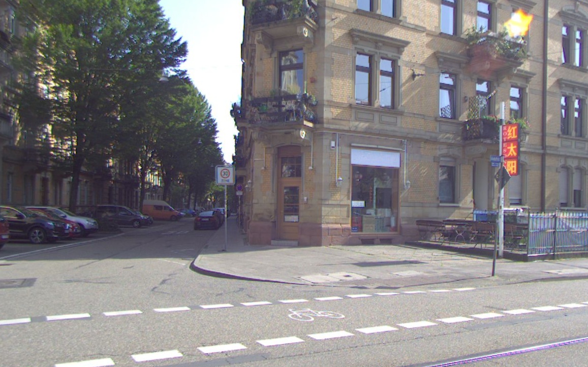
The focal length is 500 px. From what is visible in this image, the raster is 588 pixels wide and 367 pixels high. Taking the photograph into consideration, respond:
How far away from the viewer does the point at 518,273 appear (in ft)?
39.0

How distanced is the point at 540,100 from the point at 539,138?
189cm

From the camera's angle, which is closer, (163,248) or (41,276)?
(41,276)

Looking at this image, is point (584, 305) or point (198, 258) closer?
point (584, 305)

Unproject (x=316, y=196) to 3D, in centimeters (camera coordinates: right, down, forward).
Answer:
(86, 47, 1889)

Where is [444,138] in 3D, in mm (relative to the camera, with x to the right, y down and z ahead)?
(6645, -1895, 22027)

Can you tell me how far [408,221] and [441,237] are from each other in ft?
4.85

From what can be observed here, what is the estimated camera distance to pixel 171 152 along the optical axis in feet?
176

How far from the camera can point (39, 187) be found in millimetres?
37643

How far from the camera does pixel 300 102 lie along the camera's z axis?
1815cm

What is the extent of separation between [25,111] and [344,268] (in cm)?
2609

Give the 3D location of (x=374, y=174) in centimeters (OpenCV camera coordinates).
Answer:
(336, -34, 2079)

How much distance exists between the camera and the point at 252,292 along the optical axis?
29.2 ft

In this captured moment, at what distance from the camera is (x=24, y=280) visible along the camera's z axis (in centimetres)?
997

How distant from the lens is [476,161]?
24364 millimetres

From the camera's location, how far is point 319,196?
1887cm

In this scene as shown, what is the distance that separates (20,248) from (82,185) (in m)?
33.0

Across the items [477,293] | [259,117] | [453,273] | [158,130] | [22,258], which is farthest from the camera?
[158,130]

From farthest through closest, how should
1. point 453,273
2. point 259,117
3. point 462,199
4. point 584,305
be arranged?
point 462,199
point 259,117
point 453,273
point 584,305

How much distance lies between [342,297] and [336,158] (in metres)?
11.1

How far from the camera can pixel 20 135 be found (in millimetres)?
33994

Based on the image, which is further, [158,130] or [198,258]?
[158,130]

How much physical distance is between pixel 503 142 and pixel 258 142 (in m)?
9.15
